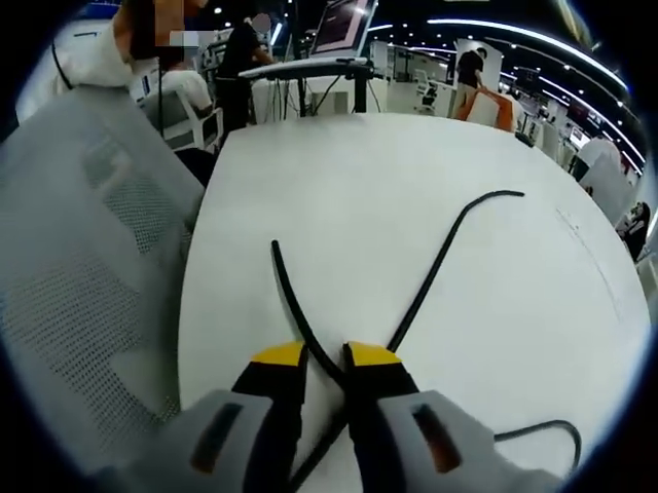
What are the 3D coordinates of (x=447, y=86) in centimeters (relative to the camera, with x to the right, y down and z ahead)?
(198.3, -267.6, 245.3)

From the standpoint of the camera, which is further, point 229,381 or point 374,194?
point 374,194

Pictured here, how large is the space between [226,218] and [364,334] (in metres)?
0.176

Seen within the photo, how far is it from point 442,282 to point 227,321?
162 millimetres

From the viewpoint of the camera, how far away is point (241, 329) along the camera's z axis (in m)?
0.131

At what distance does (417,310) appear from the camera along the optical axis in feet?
0.446

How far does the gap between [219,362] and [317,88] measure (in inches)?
76.10

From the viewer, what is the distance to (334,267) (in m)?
0.165

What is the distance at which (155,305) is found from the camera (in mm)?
145

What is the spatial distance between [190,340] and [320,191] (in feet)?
0.629

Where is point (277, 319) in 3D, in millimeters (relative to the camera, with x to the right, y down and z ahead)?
(-35, 49, 137)

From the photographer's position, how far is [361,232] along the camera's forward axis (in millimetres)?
189

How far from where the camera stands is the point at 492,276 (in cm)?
15.0

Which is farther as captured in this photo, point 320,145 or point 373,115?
point 373,115

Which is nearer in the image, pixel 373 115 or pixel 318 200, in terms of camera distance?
pixel 318 200

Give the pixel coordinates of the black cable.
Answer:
(427, 278)

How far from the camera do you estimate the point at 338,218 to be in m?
0.202

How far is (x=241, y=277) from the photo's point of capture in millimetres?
160
